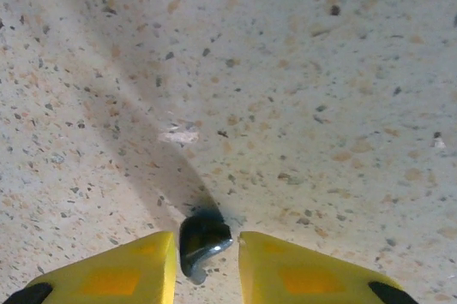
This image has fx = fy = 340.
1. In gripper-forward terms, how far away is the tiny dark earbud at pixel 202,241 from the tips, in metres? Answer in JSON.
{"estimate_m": 0.006}
